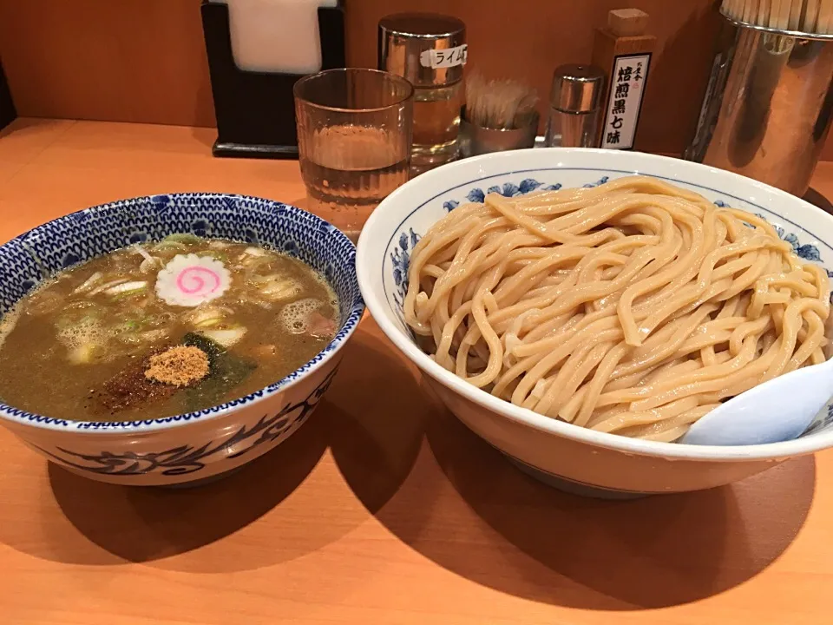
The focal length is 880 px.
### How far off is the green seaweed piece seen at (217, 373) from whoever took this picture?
The green seaweed piece seen at (217, 373) sits about 42.5cm away.

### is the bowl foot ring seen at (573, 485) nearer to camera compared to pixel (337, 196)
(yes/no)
Yes.

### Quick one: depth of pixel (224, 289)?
Roughly 47.5cm from the viewpoint.

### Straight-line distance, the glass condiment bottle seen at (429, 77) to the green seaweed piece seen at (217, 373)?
About 29.6cm, straight-line.

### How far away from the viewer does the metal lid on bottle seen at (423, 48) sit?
Looks like 60.4cm.

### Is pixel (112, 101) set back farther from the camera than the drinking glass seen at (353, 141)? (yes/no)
Yes.

